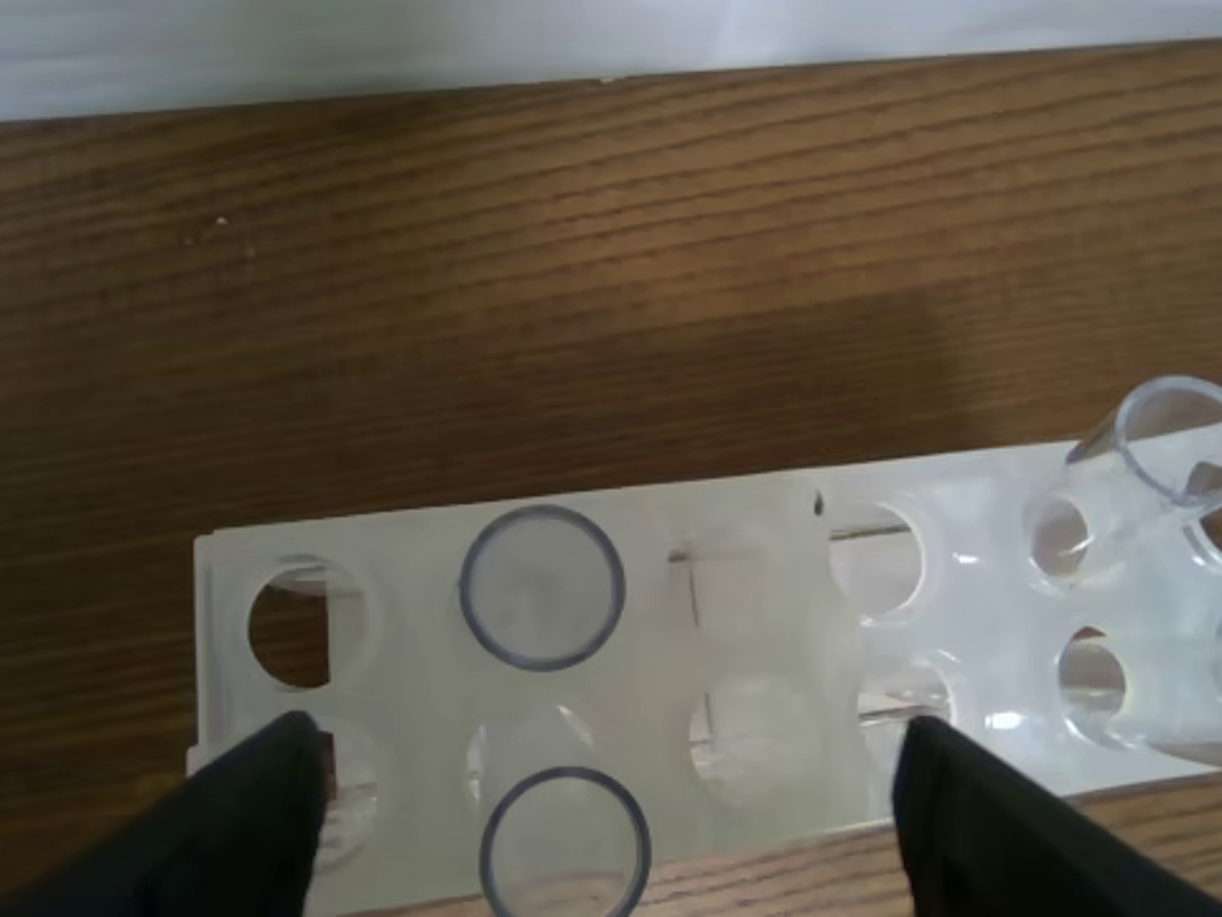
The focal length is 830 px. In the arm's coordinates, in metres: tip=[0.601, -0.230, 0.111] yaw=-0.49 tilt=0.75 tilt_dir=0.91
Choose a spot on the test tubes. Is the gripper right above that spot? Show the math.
Test tubes: at (546, 584)
Going straight down, the gripper lands at: (588, 750)
Error right in the image ≈ -0.007 m
Error up in the image ≈ 0.024 m
Image right, in the arm's axes = (cos(yaw), sin(yaw)) = (cos(-0.49), sin(-0.49)) = (0.882, -0.471)
Image up, in the arm's axes = (-sin(yaw), cos(yaw)) = (0.471, 0.882)
Move = error right × image right + error up × image up = -0.007 × (0.882, -0.471) + 0.024 × (0.471, 0.882) = (0.005, 0.024) m
Target = tip + move = (0.601, -0.230) + (0.005, 0.024) = (0.606, -0.206) m
Distance to move = √(0.005² + 0.024²) = 0.025 m
Lined up (within 0.02 m)? 0.025 ≥ 0.02, so no
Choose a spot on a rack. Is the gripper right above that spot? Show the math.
Rack: at (762, 599)
Going straight down, the gripper lands at: (588, 750)
Error right in the image ≈ 0.025 m
Error up in the image ≈ 0.023 m
Image right, in the arm's axes = (cos(yaw), sin(yaw)) = (cos(-0.49), sin(-0.49)) = (0.882, -0.471)
Image up, in the arm's axes = (-sin(yaw), cos(yaw)) = (0.471, 0.882)
Move = error right × image right + error up × image up = 0.025 × (0.882, -0.471) + 0.023 × (0.471, 0.882) = (0.033, 0.009) m
Target = tip + move = (0.601, -0.230) + (0.033, 0.009) = (0.634, -0.221) m
Distance to move = √(0.033² + 0.009²) = 0.034 m
Lined up (within 0.02 m)? 0.034 ≥ 0.02, so no
